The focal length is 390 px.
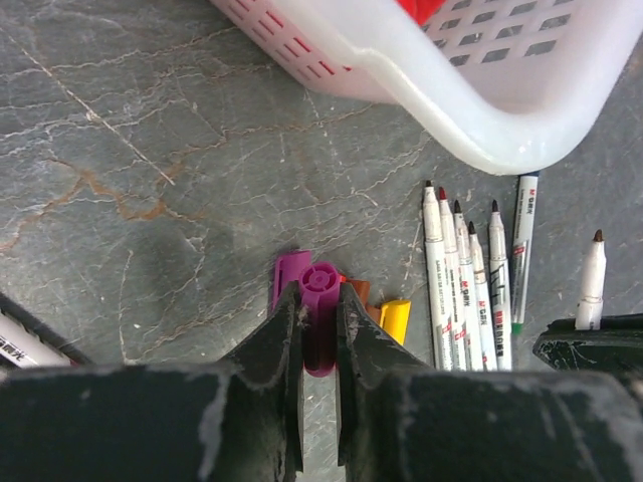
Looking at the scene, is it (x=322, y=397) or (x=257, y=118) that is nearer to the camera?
(x=257, y=118)

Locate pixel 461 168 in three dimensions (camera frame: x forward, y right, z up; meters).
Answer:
(0.223, 0.076, 0.041)

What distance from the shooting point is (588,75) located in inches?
3.93

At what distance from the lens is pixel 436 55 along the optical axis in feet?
0.249

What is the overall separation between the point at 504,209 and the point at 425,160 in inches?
2.77

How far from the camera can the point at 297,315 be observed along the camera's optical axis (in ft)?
0.358

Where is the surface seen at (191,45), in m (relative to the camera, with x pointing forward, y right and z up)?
(0.151, -0.053, 0.076)

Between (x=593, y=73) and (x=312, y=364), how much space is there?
0.109 m

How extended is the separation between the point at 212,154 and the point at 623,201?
0.318 meters

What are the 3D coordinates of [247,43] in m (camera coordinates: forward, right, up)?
(0.161, -0.033, 0.082)

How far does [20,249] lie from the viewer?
132mm

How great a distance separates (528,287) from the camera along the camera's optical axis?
0.261 m

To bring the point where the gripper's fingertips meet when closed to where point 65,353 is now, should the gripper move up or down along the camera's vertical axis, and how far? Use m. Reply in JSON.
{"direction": "down", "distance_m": 0.022}

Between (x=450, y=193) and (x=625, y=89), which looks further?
(x=625, y=89)

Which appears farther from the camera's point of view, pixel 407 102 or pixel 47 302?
pixel 47 302

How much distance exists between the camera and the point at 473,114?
3.22 inches

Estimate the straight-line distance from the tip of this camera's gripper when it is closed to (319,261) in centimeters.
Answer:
3.7

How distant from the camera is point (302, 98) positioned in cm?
17.5

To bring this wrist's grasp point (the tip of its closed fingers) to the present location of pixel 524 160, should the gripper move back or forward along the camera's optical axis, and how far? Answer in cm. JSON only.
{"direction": "back", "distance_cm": 5.9}

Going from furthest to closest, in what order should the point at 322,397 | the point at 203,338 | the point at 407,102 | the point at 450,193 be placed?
the point at 450,193
the point at 322,397
the point at 203,338
the point at 407,102

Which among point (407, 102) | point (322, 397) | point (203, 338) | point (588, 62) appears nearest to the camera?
point (407, 102)

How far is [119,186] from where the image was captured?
0.144 metres

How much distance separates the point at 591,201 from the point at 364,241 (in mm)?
200

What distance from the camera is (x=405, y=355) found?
8.2 centimetres

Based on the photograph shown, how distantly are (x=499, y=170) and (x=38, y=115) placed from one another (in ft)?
0.478

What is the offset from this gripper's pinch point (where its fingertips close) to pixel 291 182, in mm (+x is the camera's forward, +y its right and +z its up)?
(26, -14, 45)

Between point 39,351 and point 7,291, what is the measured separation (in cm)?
2.4
